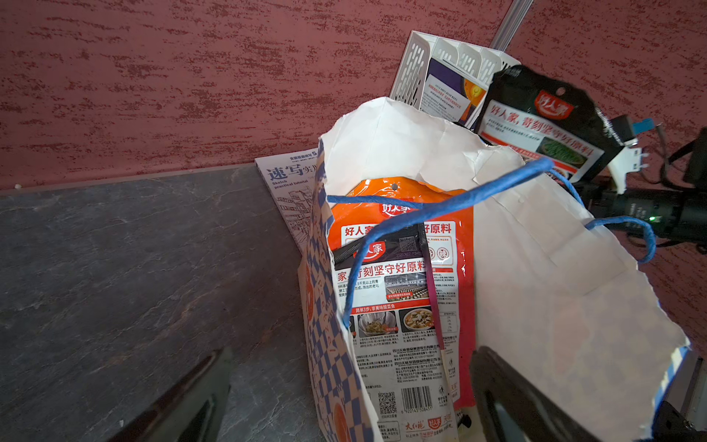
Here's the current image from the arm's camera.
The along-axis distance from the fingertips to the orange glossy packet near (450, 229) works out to 8.7 in.
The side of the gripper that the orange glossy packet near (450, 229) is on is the right.
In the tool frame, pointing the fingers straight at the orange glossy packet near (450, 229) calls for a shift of 5.1 in right and 2.7 in down.
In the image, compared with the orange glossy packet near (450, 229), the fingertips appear lower.
